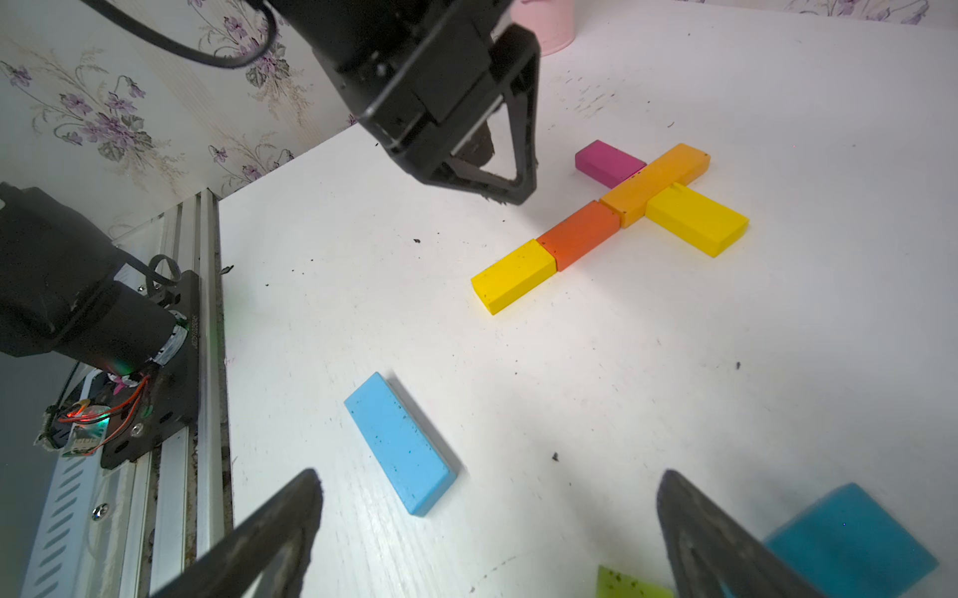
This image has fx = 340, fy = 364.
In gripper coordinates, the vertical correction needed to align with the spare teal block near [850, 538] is 5.3 centimeters down.
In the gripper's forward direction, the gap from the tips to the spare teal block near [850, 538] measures 1.8 centimeters.
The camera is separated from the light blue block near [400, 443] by 20.0 centimeters.
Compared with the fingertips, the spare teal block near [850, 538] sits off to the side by 14.7 centimeters right.
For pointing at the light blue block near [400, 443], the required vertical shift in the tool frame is down.
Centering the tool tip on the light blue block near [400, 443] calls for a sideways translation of 4.9 centimeters left.
